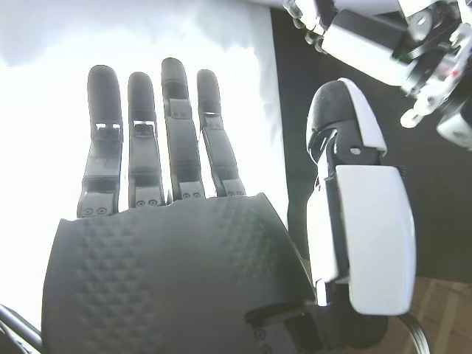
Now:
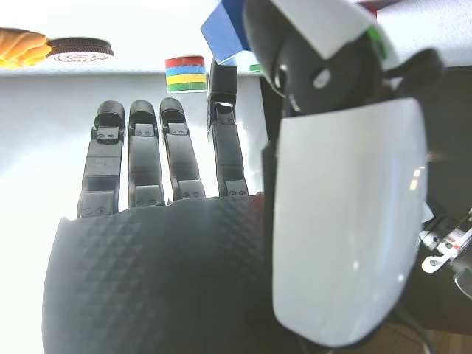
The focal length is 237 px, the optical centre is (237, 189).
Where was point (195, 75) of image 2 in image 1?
out of view
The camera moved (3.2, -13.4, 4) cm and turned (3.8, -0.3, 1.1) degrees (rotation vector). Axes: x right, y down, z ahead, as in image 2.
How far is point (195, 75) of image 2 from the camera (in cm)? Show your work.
In image 1: out of view, so can't triangulate
Estimated depth ~ 29.0 cm
